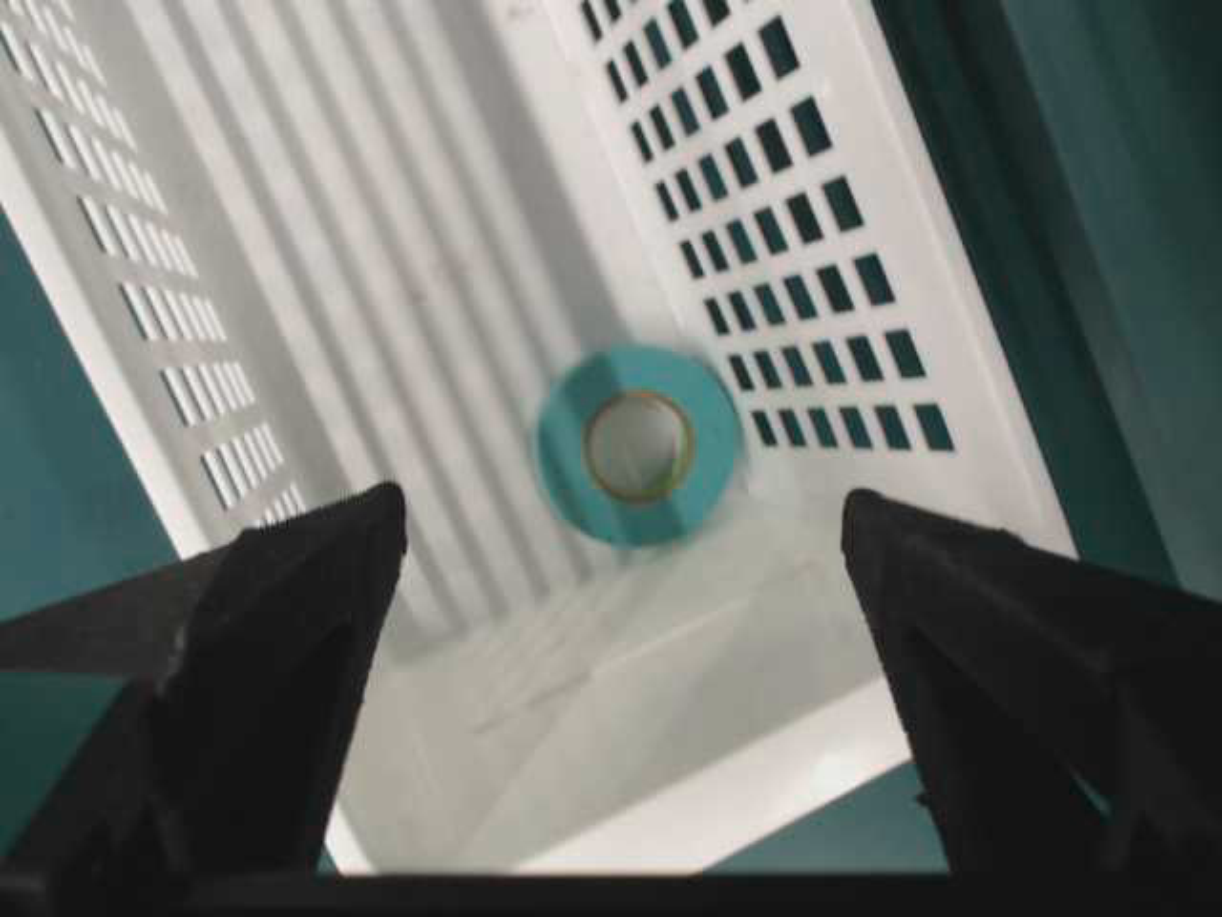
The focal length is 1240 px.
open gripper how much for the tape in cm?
5.3 centimeters
